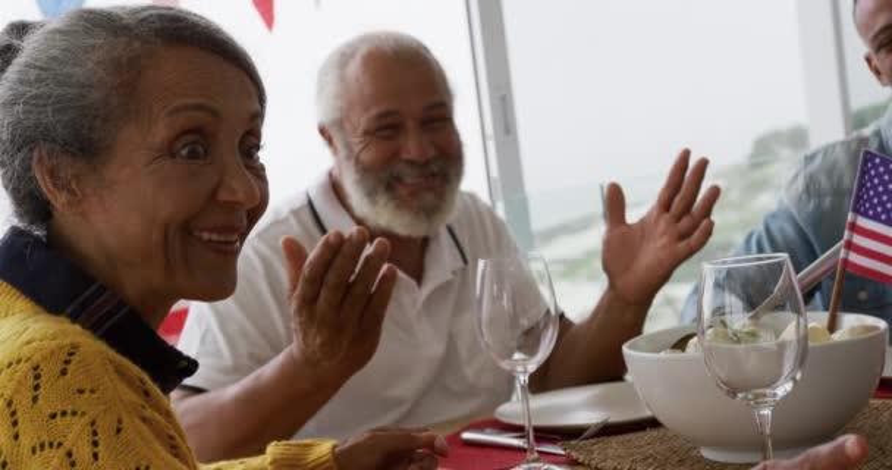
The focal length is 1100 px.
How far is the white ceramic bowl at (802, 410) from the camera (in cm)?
113.3
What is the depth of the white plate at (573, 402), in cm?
147.9
